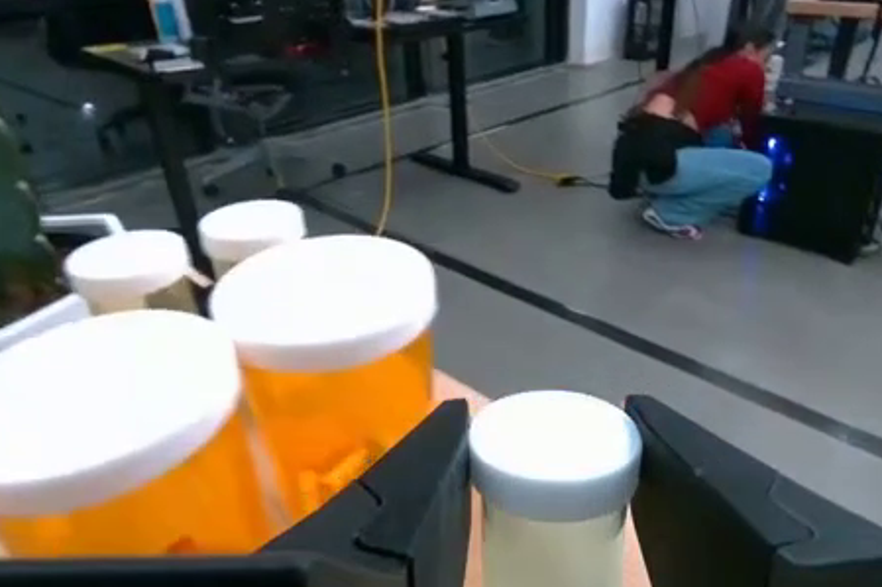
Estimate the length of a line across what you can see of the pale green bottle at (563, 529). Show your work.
Real span ≈ 2.1 cm
Edges: (482, 529), (623, 529)
Span in the image = 623 − 482 = 141 px
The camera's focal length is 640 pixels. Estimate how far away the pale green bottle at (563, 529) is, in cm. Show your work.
Depth = focal length × real span / span in the image = 640 × 2.1 / 141 = 9.5 cm
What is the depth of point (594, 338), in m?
1.946
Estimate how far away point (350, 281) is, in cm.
13.3
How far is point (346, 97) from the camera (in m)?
3.620
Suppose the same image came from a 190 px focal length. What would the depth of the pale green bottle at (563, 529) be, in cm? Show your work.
Depth = focal length × real span / span in the image = 190 × 2.1 / 141 = 2.8 cm
